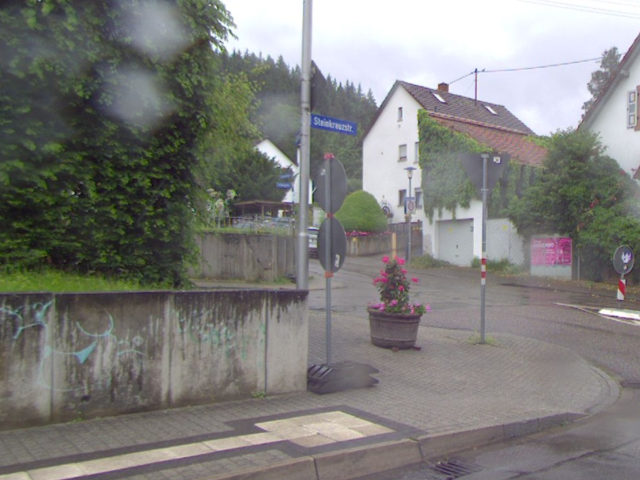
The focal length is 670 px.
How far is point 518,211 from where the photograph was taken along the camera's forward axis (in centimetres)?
2628

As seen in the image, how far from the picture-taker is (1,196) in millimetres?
7907

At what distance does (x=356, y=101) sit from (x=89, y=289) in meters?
3.51

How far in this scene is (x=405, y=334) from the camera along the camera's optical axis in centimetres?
978

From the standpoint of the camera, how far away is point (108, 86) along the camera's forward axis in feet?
26.4

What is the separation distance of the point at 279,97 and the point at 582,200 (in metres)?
19.5

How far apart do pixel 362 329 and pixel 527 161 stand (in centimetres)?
2160

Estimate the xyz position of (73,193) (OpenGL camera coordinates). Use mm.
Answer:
(-2778, 502, -8251)

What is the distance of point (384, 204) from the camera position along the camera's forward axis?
42678 millimetres

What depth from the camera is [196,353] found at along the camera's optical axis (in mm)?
6762

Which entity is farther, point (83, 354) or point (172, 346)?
point (172, 346)

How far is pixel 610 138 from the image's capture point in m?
25.5

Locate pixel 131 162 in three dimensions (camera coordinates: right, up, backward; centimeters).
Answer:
(-219, 88, -846)

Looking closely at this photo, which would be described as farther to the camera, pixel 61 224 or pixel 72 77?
pixel 61 224

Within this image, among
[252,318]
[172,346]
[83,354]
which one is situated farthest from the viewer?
[252,318]

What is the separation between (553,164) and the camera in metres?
25.4

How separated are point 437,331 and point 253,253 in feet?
30.6

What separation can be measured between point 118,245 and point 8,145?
1.58 meters

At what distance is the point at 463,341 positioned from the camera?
401 inches

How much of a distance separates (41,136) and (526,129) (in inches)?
1611

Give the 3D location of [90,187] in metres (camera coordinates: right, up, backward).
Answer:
(-2.66, 0.58, -8.45)

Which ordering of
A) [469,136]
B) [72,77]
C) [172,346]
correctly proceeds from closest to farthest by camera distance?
[172,346] → [72,77] → [469,136]

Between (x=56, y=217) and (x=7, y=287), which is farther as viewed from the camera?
(x=56, y=217)
